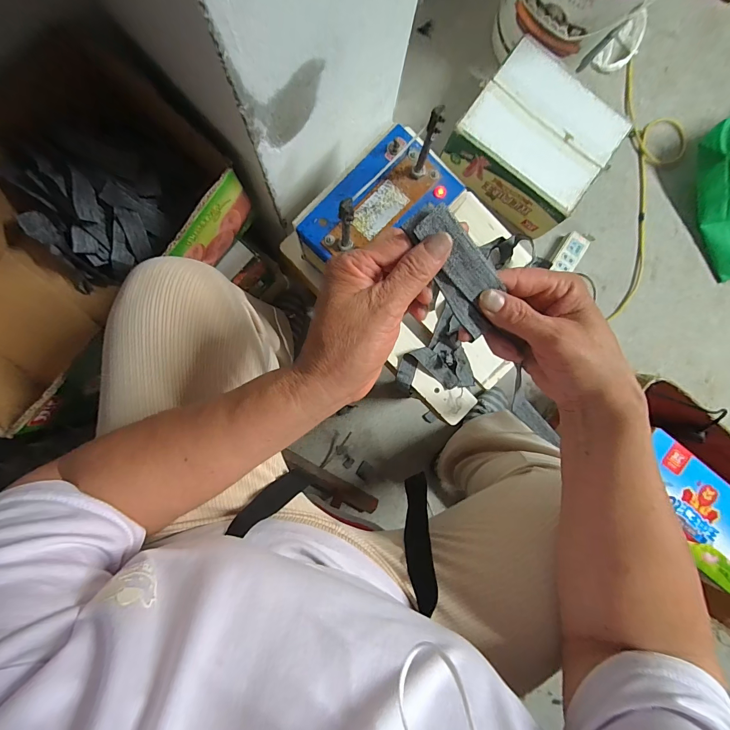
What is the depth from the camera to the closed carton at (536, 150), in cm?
77.8
